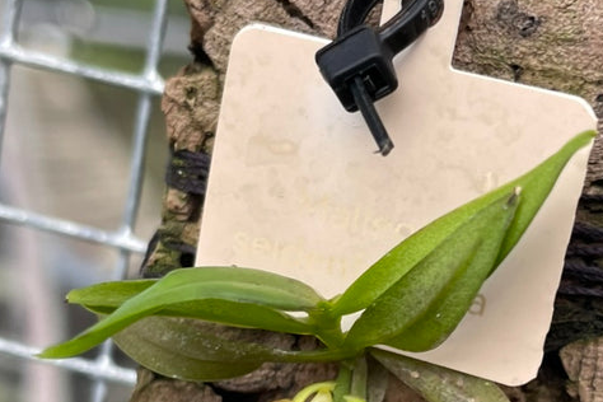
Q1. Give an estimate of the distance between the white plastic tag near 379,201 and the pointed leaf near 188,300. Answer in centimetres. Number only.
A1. 2.9

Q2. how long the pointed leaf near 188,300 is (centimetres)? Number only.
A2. 3.4

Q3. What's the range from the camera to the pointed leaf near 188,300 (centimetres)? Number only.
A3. 16.3

